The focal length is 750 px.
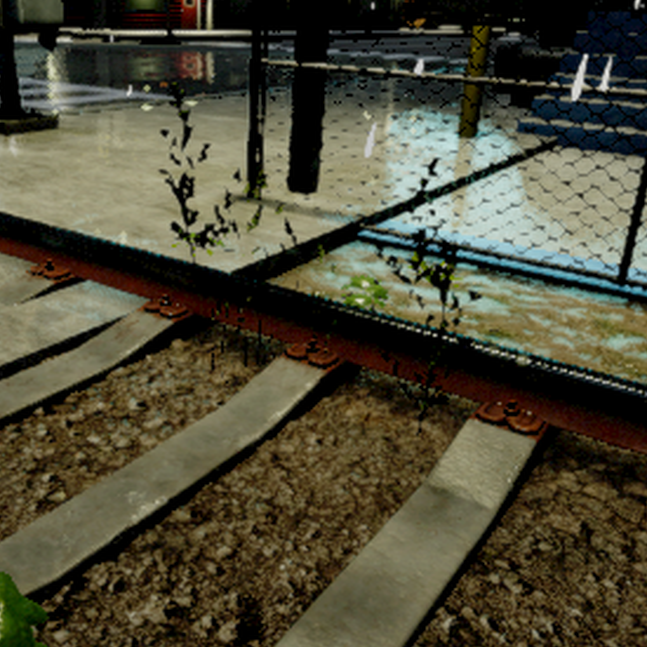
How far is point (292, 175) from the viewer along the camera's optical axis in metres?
5.70

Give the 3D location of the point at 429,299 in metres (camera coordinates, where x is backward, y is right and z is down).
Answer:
(-4.19, 0.56, -0.13)

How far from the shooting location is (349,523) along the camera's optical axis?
86.0 inches

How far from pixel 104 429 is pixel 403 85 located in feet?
43.5

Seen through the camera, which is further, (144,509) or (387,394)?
(387,394)

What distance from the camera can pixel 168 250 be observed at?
4.22 metres

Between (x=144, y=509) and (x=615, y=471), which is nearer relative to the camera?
(x=144, y=509)

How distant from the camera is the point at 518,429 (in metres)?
2.49

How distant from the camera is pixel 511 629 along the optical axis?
186 cm

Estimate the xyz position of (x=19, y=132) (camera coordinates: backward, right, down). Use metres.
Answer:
(-7.50, -3.16, -1.97)

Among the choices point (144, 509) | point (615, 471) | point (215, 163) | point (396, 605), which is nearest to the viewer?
point (396, 605)

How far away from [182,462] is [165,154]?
16.9ft

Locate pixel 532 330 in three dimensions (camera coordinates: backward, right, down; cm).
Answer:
(-388, 103, 3)

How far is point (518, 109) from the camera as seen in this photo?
11778 mm

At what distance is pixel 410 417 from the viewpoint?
108 inches

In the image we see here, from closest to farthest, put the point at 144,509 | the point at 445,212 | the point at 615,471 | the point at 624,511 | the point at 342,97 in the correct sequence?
the point at 144,509 < the point at 624,511 < the point at 615,471 < the point at 445,212 < the point at 342,97

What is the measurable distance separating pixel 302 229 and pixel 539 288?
57.8 inches

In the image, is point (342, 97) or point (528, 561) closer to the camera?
point (528, 561)

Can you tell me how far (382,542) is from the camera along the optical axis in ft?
6.67

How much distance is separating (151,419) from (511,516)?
1211 millimetres

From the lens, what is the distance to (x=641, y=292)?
4399 millimetres

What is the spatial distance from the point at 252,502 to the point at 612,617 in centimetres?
98

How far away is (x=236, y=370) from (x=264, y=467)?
65 centimetres
